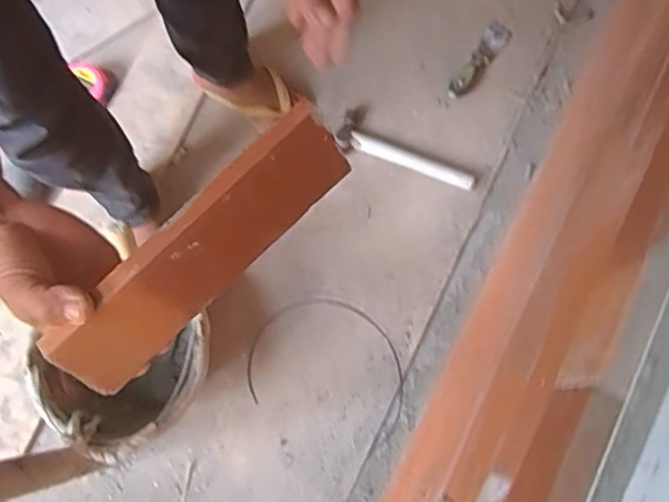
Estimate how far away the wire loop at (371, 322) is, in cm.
98.8
